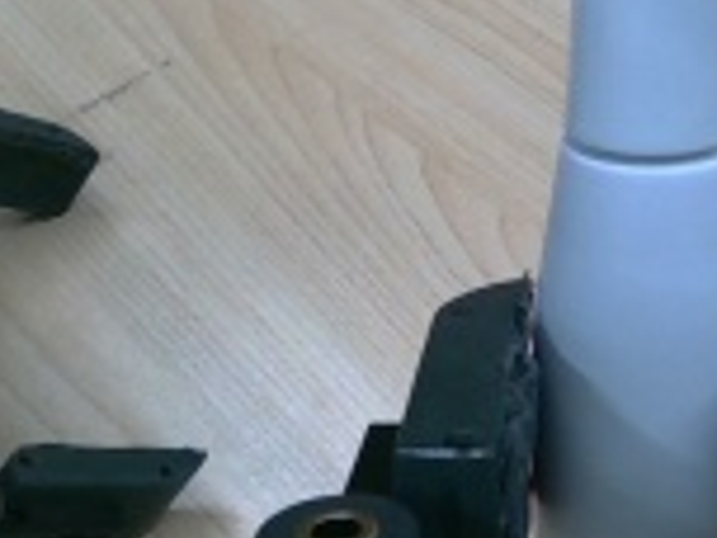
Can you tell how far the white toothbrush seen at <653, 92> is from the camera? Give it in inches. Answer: 2.9
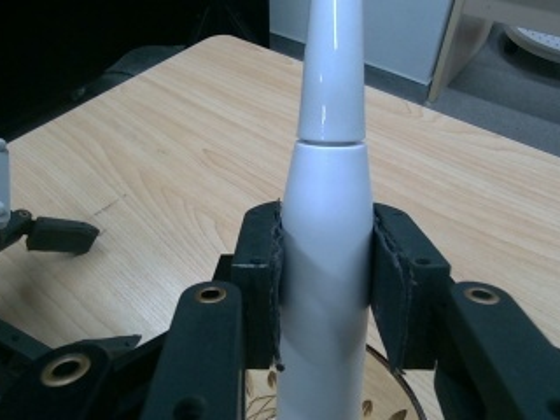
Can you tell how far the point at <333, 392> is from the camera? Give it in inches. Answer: 3.8
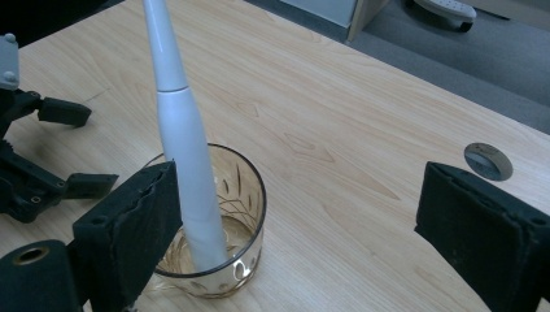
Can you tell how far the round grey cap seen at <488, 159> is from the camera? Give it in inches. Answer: 12.6
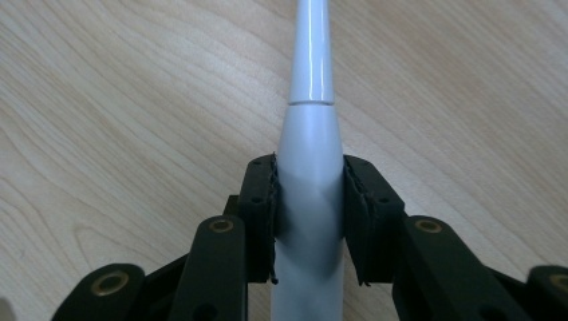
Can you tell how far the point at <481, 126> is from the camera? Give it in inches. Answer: 4.9
